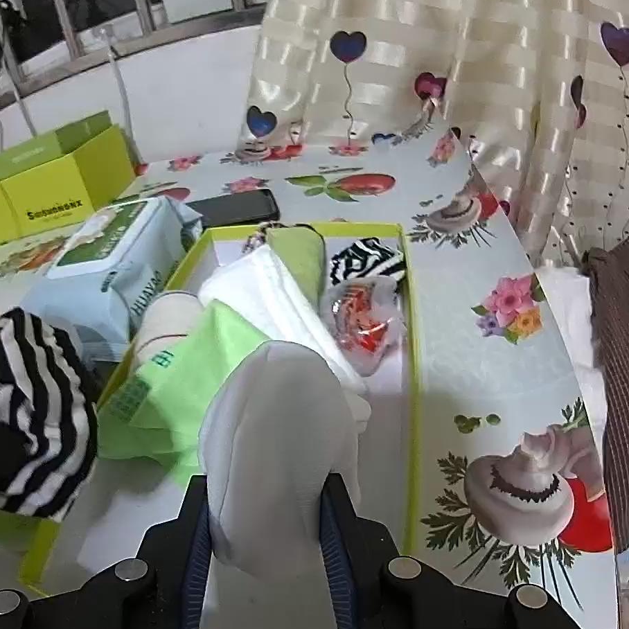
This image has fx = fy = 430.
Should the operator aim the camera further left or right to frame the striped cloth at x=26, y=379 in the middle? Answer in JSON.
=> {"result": "left"}
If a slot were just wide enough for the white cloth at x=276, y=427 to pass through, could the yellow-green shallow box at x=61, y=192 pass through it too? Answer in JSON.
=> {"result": "no"}
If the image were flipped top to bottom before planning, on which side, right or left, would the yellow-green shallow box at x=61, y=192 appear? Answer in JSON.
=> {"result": "left"}
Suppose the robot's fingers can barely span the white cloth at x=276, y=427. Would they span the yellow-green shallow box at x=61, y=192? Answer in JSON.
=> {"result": "no"}
